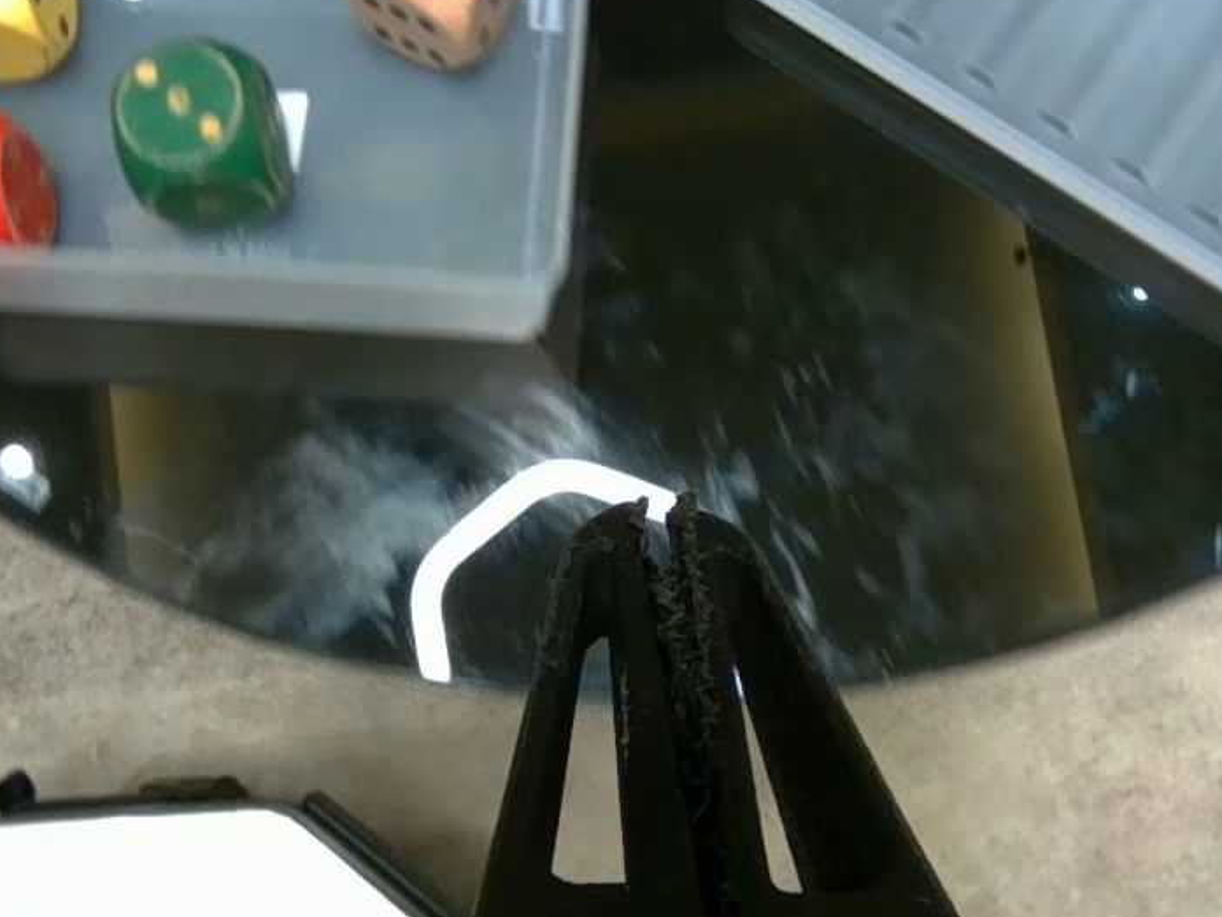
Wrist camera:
### Tell me how wide the green die at [198, 128] is. (Unit: cm)
6.1 cm

### Say how far the beige die at [432, 32] is from the green die at [198, 128]. (Unit: cm)
9.4 cm

### Estimate how far from the lens the beige die at [432, 32] is. (Unit: cm)
42.0 cm

### How far back from the lens is the green die at [198, 128] (cm)?
40.2 cm

